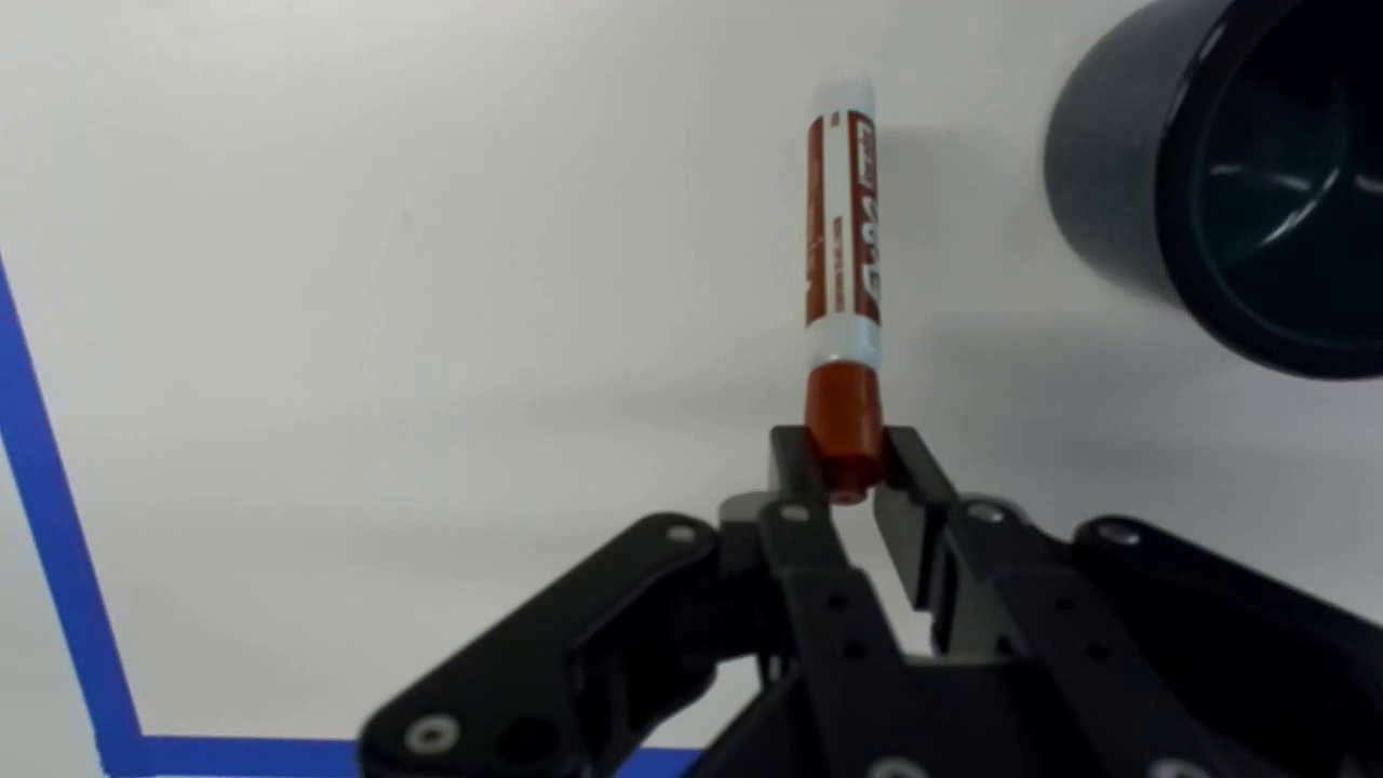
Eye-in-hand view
- in the picture, is the marker seen at (843, 160) down or up relative to the orange-red cap seen at (843, 381)?
- Up.
- For grasp planning: is the width of the orange-red cap seen at (843, 381) less than 3.5 centimetres?
- Yes.
- Is the gripper opening of 2.9 centimetres too narrow to fit around the marker seen at (843, 160)?
- No.
